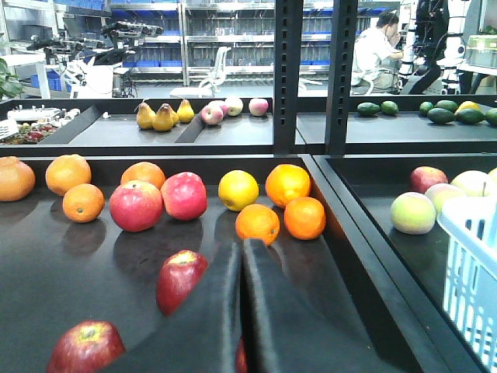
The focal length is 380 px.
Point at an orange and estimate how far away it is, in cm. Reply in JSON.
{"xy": [18, 179], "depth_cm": 81.4}
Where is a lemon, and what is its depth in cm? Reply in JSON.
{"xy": [238, 188], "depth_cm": 74.6}
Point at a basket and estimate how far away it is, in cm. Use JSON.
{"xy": [468, 217], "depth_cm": 46.9}
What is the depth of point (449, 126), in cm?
141.6
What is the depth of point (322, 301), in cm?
52.1
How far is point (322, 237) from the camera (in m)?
0.678
